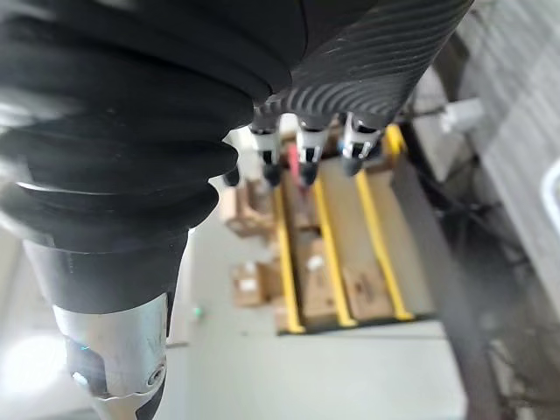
Prompt: What's the range from the camera to the surface at (403, 85)?
Options: 143 millimetres | 79 millimetres | 43 millimetres
Response: 79 millimetres

Prompt: How much distance separates the camera from the surface at (551, 243)?
Options: 447 millimetres | 940 millimetres | 1980 millimetres | 4168 millimetres
Response: 940 millimetres

Prompt: how far away is the surface at (149, 275) from the camera in this shot
Options: 65 millimetres | 34 millimetres | 240 millimetres | 125 millimetres
Response: 65 millimetres

Prompt: how far is the surface at (149, 275) from the surface at (551, 243) in real life
Options: 2330 millimetres | 796 millimetres | 1362 millimetres | 466 millimetres
Response: 1362 millimetres

Prompt: how much deeper in the frame is the surface at (140, 365) than the surface at (199, 88)
Options: 23 millimetres | 78 millimetres | 145 millimetres | 42 millimetres
Response: 23 millimetres

Prompt: Report the depth value at the surface at (532, 230).
Options: 1024 millimetres | 111 millimetres | 488 millimetres | 233 millimetres
Response: 1024 millimetres

